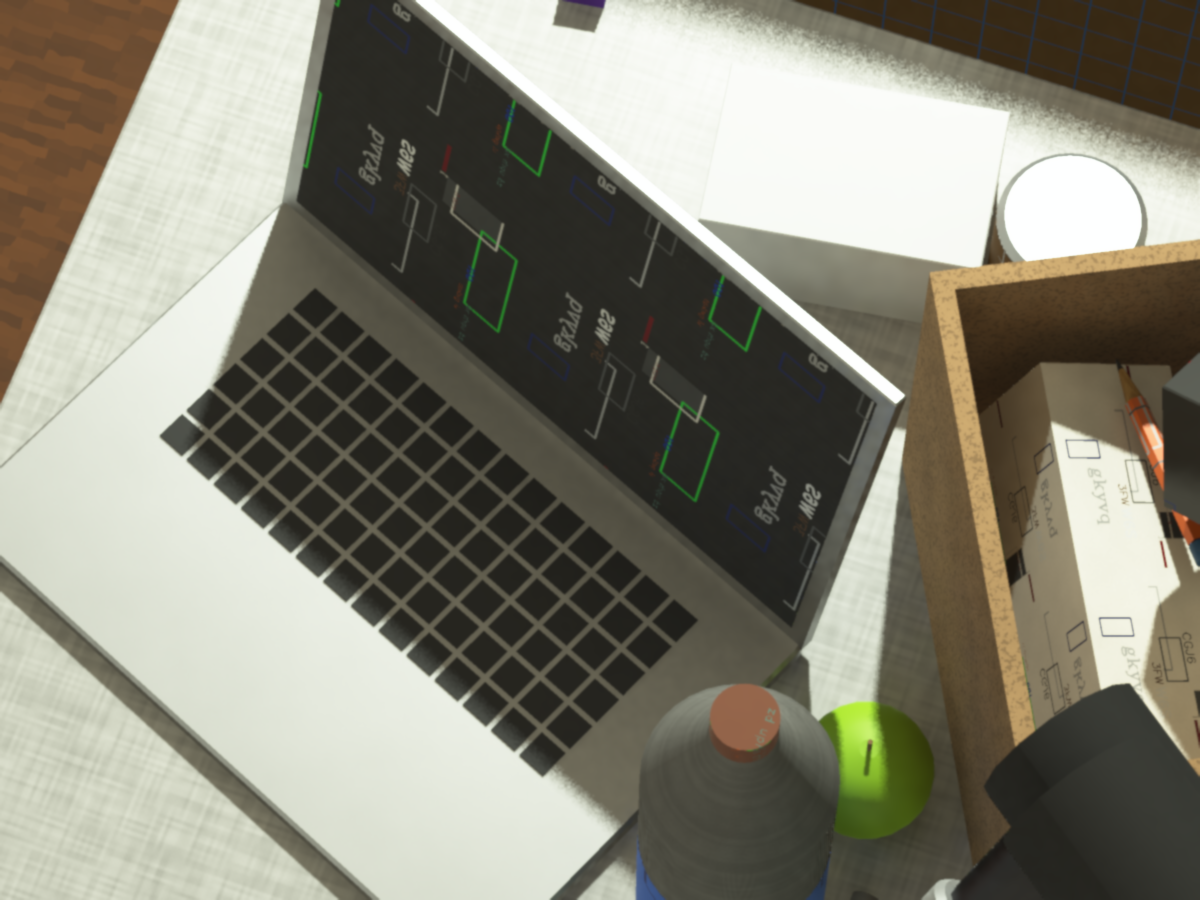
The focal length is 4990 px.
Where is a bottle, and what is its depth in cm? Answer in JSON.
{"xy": [736, 800], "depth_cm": 214.2}
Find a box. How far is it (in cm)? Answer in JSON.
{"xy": [851, 188], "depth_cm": 247.5}
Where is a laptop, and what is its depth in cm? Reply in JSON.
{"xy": [451, 477], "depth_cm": 248.0}
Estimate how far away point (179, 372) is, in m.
2.50
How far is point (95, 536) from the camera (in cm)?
246.8
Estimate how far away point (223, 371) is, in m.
2.50
